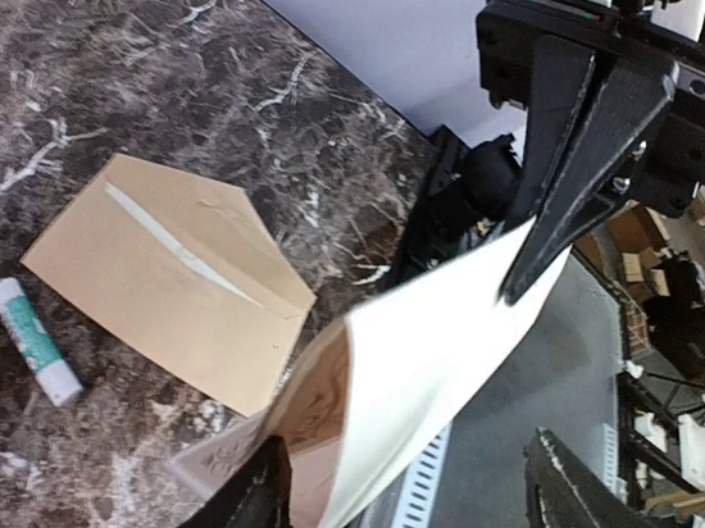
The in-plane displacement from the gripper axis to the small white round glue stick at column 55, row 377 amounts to 0.217 meters to the left and 0.084 meters down.
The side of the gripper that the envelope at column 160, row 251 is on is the left.
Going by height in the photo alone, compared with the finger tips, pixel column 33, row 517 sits lower.
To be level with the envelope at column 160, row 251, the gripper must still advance 0.214 meters.
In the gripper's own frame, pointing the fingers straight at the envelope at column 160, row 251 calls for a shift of 0.193 meters to the left and 0.062 meters down.
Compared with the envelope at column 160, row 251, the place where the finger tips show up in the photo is lower.
